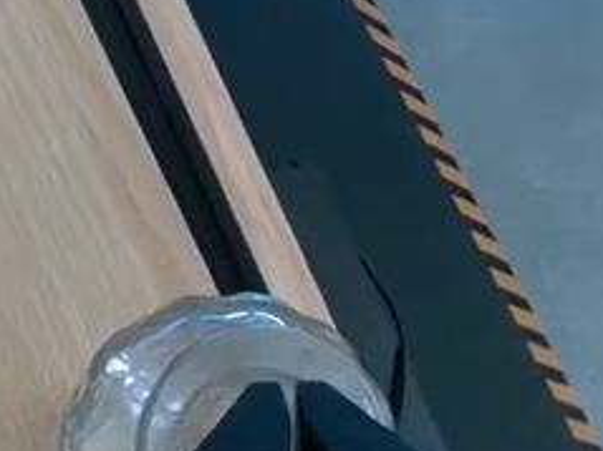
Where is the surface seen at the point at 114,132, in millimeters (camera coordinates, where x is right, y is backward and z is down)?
(-59, -254, -29)

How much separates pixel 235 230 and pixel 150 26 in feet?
0.276

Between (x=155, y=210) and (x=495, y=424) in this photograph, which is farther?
(x=495, y=424)

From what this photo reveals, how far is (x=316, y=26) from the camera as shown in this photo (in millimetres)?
1388

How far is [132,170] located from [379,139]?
1124 mm

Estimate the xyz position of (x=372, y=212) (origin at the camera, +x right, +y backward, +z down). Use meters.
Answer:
(0.106, -1.305, -0.018)

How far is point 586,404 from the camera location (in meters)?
1.331

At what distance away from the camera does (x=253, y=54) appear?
1.329m

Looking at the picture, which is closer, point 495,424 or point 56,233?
point 56,233

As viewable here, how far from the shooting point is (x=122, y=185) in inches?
9.79

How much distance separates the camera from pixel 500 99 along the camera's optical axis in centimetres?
148.2

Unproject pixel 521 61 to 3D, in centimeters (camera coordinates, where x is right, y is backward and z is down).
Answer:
(38.4, -152.4, -29.0)

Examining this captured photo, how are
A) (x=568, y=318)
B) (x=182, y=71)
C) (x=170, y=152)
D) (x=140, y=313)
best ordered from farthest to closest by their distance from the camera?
(x=568, y=318) > (x=182, y=71) > (x=170, y=152) > (x=140, y=313)

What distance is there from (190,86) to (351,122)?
1056 millimetres

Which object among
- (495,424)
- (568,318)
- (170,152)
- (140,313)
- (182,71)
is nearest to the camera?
(140,313)

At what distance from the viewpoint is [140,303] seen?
0.782ft

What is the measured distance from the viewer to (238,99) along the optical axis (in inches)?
50.84

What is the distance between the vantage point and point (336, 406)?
0.094 metres

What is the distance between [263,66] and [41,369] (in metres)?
1.144

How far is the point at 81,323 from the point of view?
0.231m

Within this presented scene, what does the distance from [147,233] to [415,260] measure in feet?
3.545

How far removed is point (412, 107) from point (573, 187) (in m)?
0.318
